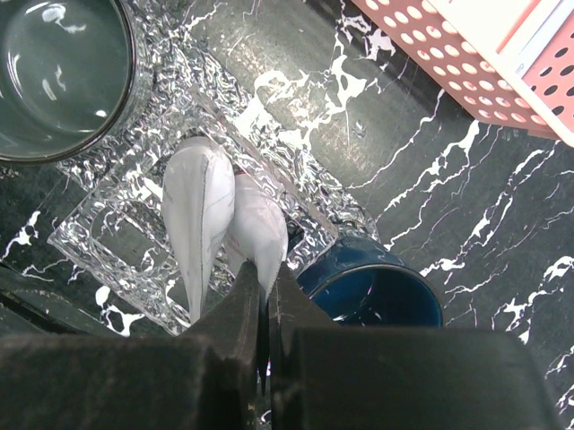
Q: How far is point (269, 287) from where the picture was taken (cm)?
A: The distance between the lens and point (269, 287) is 11.4 cm.
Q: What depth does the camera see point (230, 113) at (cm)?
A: The depth of point (230, 113) is 25.2 cm.
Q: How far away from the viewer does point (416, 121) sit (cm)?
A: Along the camera's viewing axis, point (416, 121) is 27.8 cm out.
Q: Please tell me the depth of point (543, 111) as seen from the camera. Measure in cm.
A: The camera is separated from point (543, 111) by 20.1 cm.
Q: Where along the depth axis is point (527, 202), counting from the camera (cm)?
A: The distance from the camera to point (527, 202) is 31.4 cm.
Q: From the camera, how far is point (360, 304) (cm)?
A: In this image, the depth of point (360, 304) is roughly 29.5 cm.
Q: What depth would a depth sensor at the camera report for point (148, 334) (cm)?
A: From where the picture was taken, point (148, 334) is about 28.2 cm away.
